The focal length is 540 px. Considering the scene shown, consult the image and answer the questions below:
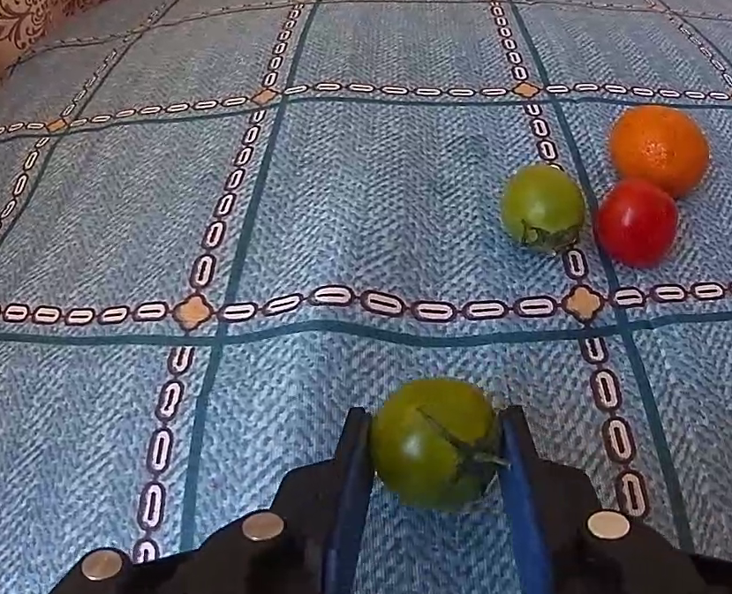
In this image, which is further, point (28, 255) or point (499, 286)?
point (28, 255)

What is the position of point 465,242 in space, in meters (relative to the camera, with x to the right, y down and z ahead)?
(0.034, -0.019, 0.184)

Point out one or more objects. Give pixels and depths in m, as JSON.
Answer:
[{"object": "blue checked tablecloth", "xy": [87, 408], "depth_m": 0.152}, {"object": "green tomato", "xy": [436, 443], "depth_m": 0.104}, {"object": "red tomato", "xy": [635, 222], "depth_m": 0.157}]

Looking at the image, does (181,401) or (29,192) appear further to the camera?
(29,192)

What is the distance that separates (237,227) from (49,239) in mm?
90

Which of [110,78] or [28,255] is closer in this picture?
[28,255]

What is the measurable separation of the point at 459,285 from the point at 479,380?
3.5 centimetres

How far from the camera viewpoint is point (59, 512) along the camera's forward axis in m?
0.130

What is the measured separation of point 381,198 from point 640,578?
15.6cm

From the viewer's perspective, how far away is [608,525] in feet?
0.234

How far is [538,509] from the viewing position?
79mm

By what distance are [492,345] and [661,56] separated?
226 millimetres

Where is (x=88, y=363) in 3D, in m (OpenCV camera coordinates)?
(-0.092, 0.022, 0.163)

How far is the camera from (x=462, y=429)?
4.11 inches

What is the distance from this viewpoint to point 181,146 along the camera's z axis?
9.27 inches

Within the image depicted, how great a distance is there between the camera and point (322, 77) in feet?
0.838

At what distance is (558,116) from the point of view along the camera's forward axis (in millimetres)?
226

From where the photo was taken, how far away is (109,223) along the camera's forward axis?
0.208 meters
